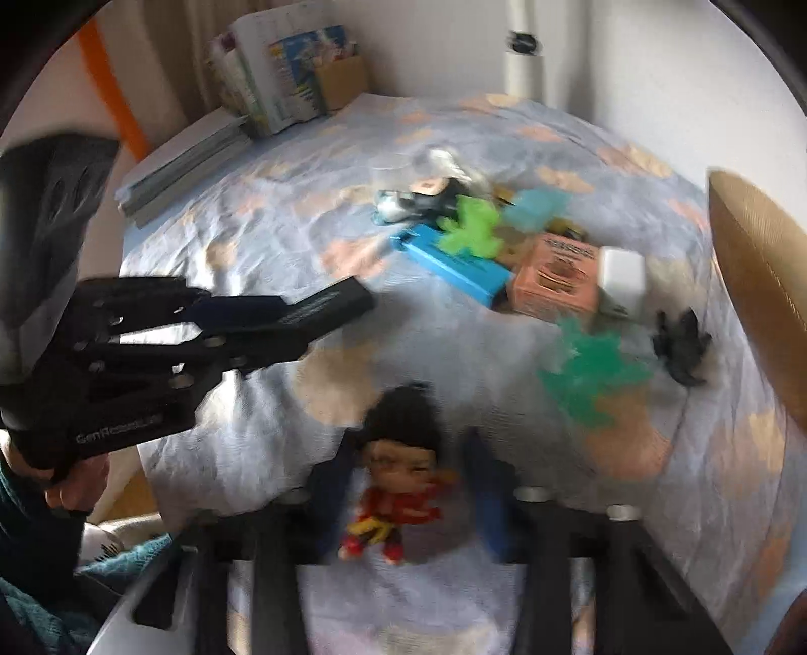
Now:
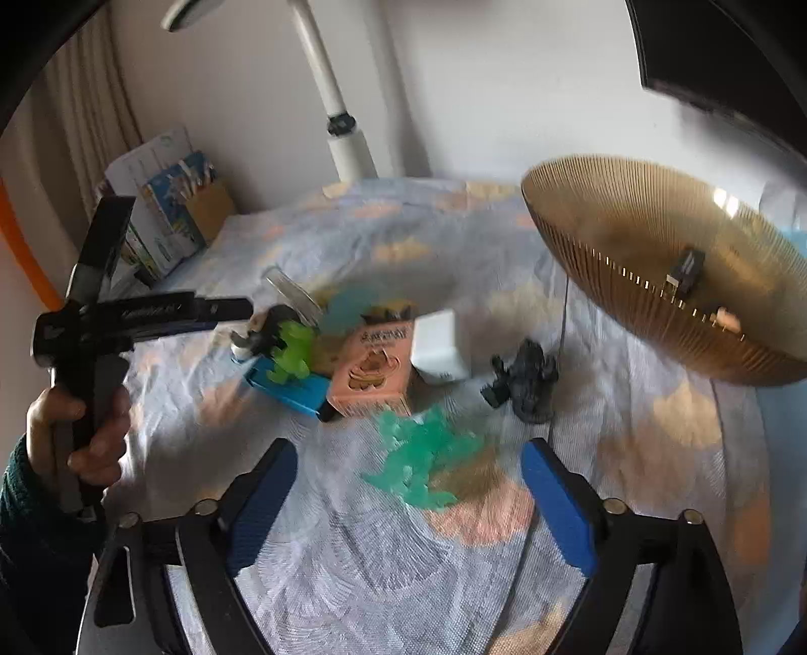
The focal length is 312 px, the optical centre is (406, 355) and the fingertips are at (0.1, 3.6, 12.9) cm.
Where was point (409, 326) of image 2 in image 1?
[595, 250]
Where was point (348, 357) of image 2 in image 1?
[534, 255]
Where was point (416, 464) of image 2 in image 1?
[586, 380]
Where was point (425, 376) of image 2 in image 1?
[604, 302]
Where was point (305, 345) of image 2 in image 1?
[490, 227]
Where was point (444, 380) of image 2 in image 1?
[616, 313]
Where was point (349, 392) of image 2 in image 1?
[538, 288]
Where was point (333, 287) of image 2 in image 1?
[500, 186]
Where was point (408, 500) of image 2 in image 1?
[572, 412]
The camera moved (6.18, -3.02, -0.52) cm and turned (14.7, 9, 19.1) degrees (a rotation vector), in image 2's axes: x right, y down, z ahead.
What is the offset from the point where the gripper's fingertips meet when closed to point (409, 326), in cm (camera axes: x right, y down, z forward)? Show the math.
Match in image 1: (595, 250)
Lens distortion: too large to triangulate
Depth ≈ 17.9 cm
Right of the camera = (x - centre x) · depth / focal length = (409 - 406) · 17.9 / 312 = 0.2 cm
Down from the camera = (y - centre y) · depth / focal length = (326 - 355) · 17.9 / 312 = -1.7 cm
From the fingertips = (right, down, depth) - fingertips = (0.2, -1.7, 17.9) - (0.1, 3.6, 12.9) = (0.1, -5.3, 5.0) cm
Between the fingers? no
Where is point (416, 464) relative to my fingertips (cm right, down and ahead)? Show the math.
Match in image 1: (586, 380)
Lens distortion: too large to triangulate
Depth ≈ 13.0 cm
Right of the camera ≈ 0.4 cm
Down from the camera ≈ 4.8 cm
From the fingertips = (right, down, depth) - fingertips = (0.4, 4.8, 13.0) - (0.1, 3.6, 12.9) = (0.3, 1.2, 0.1) cm
Between the fingers? maybe
